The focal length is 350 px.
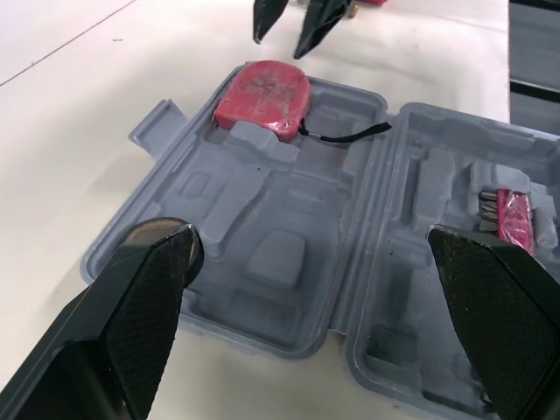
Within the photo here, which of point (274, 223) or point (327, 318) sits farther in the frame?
point (274, 223)

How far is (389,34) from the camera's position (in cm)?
35.5

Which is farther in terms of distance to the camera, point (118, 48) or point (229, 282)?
point (118, 48)

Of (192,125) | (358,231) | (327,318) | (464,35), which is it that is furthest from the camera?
(464,35)

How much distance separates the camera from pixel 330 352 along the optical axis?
0.155 meters

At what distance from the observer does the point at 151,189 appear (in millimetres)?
197

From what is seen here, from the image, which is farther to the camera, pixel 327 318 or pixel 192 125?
pixel 192 125

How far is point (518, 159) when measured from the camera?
23.0 cm

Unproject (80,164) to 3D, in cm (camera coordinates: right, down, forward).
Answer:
(-13.1, -3.0, 22.5)

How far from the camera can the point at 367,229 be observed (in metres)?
0.183

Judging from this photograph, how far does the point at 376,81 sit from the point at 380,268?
18.9 cm

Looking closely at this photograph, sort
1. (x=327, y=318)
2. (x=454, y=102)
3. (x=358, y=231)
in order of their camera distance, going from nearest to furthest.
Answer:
(x=327, y=318) < (x=358, y=231) < (x=454, y=102)

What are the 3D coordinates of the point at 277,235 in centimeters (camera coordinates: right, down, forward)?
(-0.2, 1.4, 18.9)

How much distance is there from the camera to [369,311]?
15.3 cm

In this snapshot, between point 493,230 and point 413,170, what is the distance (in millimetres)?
57

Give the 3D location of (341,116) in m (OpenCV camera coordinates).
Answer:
(0.045, -0.069, 0.256)

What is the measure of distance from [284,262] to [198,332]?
0.055 m

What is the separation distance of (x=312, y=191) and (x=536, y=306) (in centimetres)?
15.6

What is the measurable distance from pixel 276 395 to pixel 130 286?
0.105 metres

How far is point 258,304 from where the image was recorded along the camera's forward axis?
16.5 centimetres

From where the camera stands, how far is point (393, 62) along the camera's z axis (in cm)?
32.0

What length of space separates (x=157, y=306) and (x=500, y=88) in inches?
13.44

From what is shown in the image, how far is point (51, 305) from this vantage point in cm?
16.5
